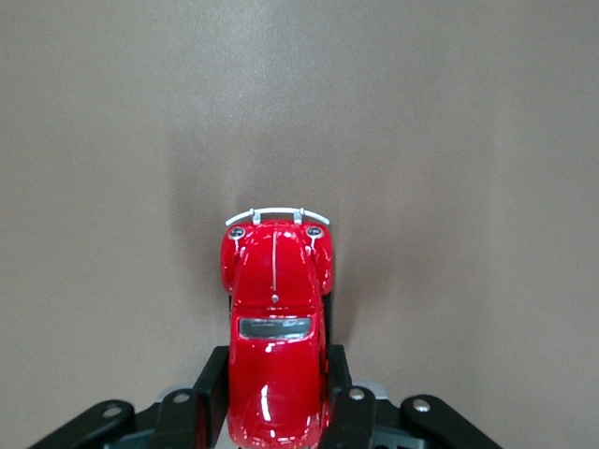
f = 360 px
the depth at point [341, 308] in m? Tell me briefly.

Maybe 0.163 m.

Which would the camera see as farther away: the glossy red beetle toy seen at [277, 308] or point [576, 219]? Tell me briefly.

point [576, 219]

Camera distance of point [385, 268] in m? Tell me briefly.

Maybe 0.160 m.

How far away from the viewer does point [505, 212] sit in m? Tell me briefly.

Roughly 0.158 m from the viewpoint.

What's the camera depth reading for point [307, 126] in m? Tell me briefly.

0.154 m from the camera.

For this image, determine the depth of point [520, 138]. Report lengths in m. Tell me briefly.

Depth: 0.154 m.

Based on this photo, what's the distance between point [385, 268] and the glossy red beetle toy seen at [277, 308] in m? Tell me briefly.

~0.054 m

